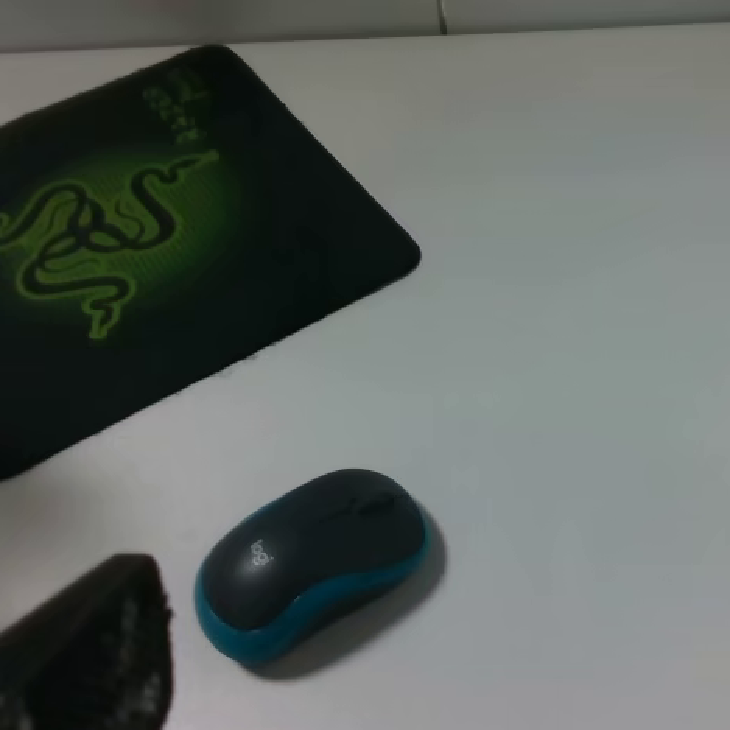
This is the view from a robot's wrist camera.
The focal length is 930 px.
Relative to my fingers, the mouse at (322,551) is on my left.
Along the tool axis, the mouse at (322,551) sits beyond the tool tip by 220mm.
